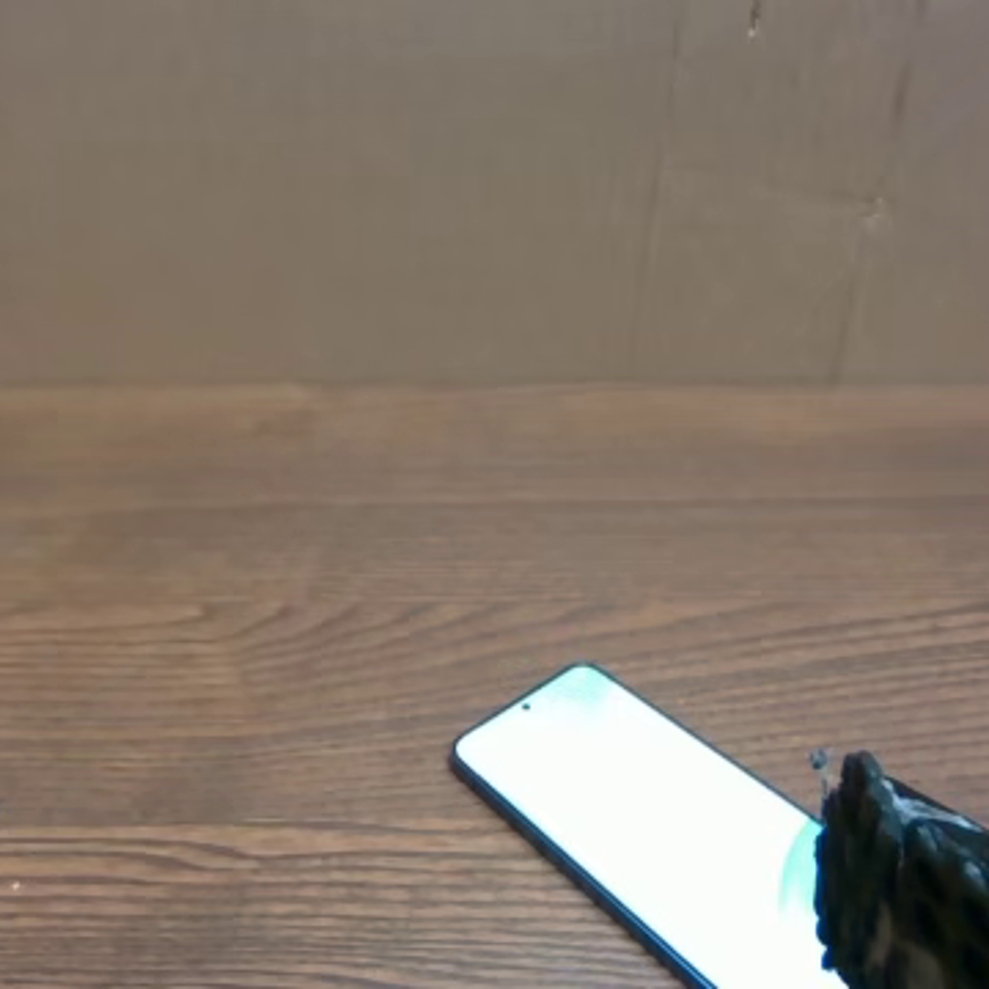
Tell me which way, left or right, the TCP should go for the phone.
To center on the phone, the arm must translate right.
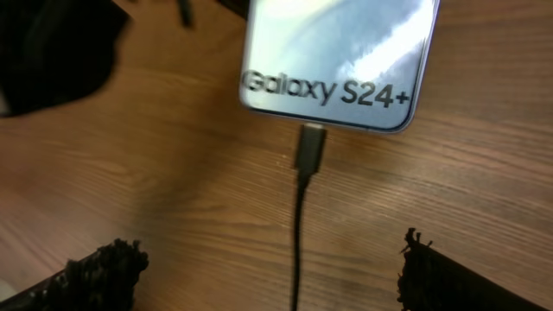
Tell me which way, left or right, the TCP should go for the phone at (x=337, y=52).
To center on the phone at (x=337, y=52), the arm must translate right.
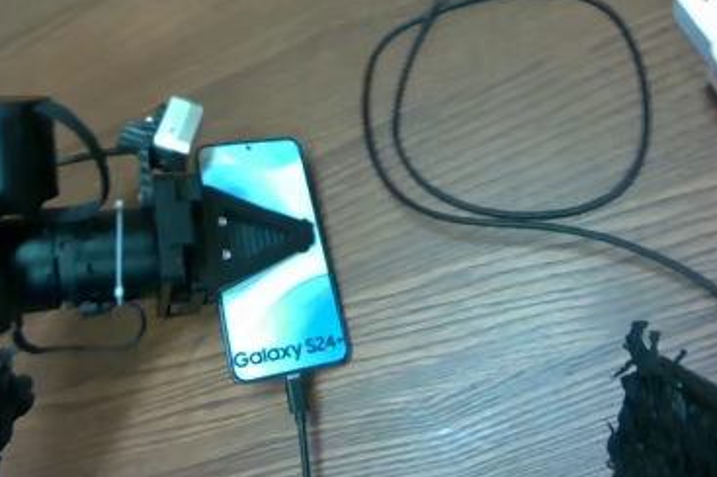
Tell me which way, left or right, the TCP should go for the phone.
To center on the phone, the arm must translate left.
